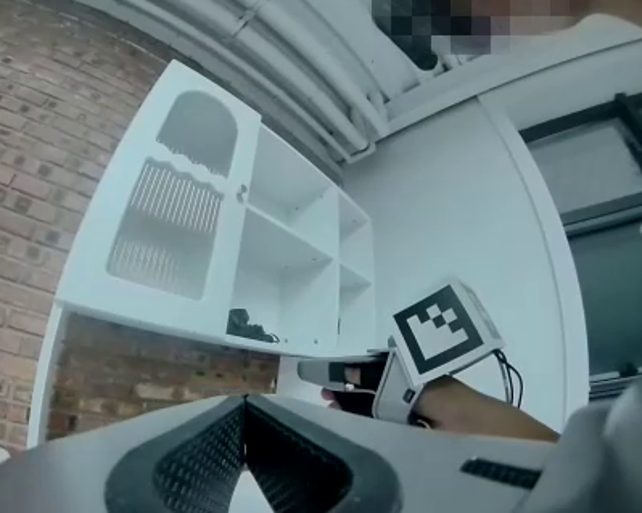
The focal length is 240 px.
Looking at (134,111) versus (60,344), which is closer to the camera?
(60,344)

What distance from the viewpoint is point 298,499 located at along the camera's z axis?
2.57 inches

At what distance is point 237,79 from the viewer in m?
1.157

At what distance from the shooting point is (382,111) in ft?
5.024

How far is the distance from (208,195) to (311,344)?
0.550 m

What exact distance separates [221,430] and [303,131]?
5.687 feet

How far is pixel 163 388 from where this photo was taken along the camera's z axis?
0.533 m

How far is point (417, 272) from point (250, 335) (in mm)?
996

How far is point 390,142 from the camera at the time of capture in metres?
1.774

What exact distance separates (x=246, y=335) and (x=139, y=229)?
46.0 centimetres

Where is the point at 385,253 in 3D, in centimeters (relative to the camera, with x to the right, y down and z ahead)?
(38.1, -2.1, 149.1)

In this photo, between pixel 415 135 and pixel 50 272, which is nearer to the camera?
pixel 50 272

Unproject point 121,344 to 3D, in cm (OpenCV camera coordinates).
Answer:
(-51.3, 23.4, 46.7)

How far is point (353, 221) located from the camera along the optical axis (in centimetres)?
115.8

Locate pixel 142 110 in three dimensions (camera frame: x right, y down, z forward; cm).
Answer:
(-33.5, -31.5, 36.7)

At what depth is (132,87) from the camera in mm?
647

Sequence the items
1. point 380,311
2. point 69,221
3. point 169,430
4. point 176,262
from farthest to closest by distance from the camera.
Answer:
1. point 380,311
2. point 69,221
3. point 176,262
4. point 169,430

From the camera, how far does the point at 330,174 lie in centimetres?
175.3

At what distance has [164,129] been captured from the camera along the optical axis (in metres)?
0.432

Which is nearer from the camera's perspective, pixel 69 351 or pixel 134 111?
pixel 69 351

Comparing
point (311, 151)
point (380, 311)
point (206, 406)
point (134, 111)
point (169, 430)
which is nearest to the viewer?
point (169, 430)

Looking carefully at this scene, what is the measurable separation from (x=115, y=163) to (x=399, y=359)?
0.488 meters

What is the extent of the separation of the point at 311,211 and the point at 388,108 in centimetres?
120.3
